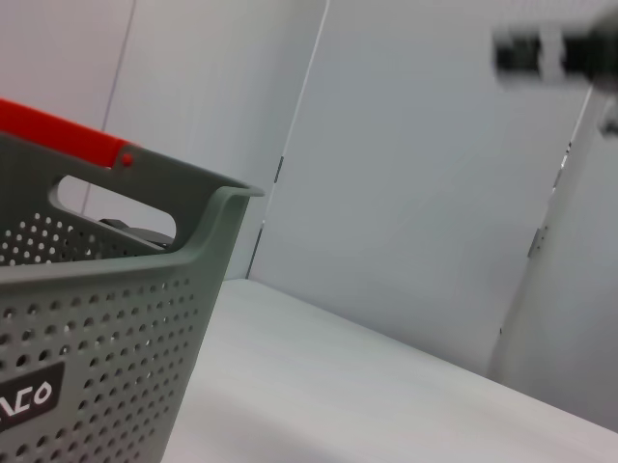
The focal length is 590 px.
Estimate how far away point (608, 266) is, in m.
0.80
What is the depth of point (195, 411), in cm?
48.2
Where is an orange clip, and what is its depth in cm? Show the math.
Position in the image: (58, 135)
Edge pixels: (54, 149), (65, 119)
Span in pixels = sqrt((65 - 54)^2 + (149 - 119)^2) = 32 px
Actual span ≈ 2.4 cm
Distance = focal length * actual span / span in pixels = 590 * 2.4 / 32 = 44.2 cm
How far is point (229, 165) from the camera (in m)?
0.81
